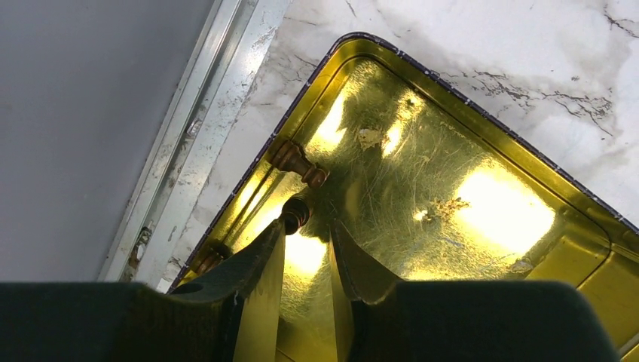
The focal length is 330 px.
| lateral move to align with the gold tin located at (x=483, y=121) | Right: 3.4 inches. |
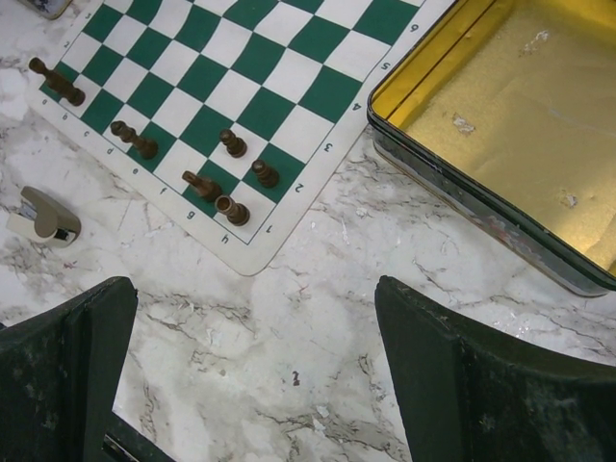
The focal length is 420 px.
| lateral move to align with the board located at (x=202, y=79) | Left: 2.0 inches. |
